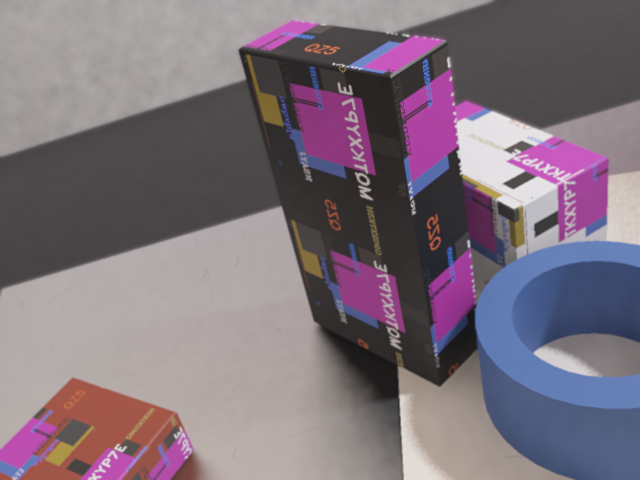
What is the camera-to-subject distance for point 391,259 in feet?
1.118

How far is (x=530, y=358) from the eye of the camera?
312 millimetres

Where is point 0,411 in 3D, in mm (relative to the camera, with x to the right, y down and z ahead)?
(-187, 100, 428)

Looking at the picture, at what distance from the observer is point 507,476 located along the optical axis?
0.323 metres

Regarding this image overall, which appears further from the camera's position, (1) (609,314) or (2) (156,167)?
(2) (156,167)

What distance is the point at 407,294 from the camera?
34.7cm

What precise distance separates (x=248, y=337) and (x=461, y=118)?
0.605 feet

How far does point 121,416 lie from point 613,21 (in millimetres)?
2734

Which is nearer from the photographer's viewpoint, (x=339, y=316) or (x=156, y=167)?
(x=339, y=316)

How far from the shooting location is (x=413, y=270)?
33.3cm

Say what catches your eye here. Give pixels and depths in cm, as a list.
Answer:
- box (371, 186): 32.1 cm

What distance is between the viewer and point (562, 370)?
303 mm

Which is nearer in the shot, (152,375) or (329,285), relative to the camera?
(329,285)

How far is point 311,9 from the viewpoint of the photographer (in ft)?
9.469

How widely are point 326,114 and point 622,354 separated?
7.55 inches

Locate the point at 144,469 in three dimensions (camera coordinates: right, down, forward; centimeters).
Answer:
(-8.2, 10.8, 34.3)

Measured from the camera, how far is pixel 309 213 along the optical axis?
37.0cm

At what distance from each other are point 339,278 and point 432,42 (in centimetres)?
13.8
